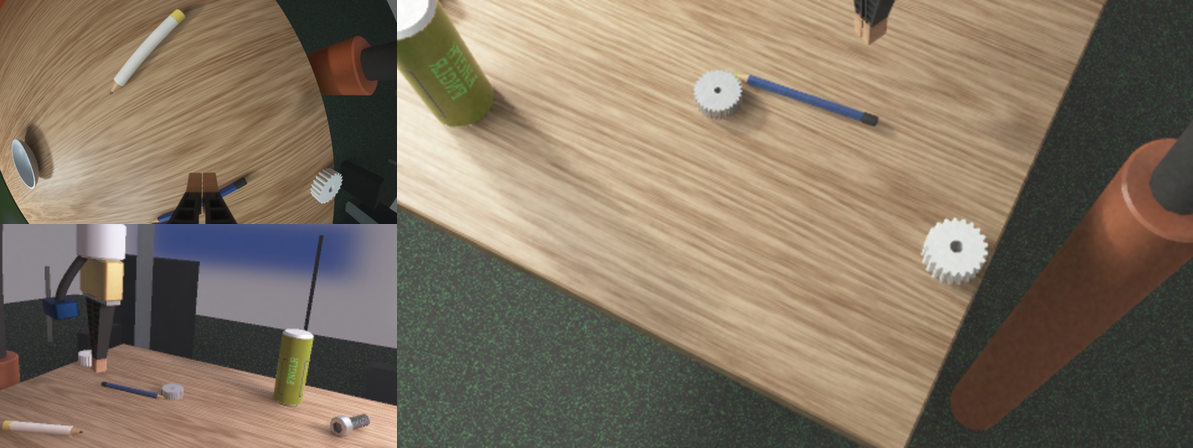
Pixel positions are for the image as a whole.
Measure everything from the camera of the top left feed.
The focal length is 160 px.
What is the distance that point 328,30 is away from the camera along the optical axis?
0.932 meters

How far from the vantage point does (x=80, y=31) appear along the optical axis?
0.143m

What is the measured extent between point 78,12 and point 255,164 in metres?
0.301

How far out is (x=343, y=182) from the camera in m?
1.005

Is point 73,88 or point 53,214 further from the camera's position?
point 53,214

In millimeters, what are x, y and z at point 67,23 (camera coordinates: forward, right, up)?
(141, -185, 126)

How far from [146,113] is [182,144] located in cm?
4.7

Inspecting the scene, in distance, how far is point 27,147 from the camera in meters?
0.140

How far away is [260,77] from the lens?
14.7 centimetres

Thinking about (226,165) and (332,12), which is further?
(332,12)

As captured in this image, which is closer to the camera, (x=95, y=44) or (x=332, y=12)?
(x=95, y=44)

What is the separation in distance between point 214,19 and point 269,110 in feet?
0.360

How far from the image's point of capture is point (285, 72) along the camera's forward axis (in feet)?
0.481

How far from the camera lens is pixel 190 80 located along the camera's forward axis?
0.486 feet

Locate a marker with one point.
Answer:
(146, 49)

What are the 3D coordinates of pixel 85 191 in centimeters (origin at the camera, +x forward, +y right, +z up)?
(16.1, -16.1, -11.4)

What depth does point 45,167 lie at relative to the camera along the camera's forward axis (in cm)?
16.0

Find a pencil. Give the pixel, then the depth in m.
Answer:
(222, 191), 0.151 m

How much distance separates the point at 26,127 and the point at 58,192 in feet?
0.423

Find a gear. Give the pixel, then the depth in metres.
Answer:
[325, 184], 0.136 metres

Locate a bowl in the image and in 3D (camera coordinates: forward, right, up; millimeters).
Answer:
[31,161], at (136, -263, -79)
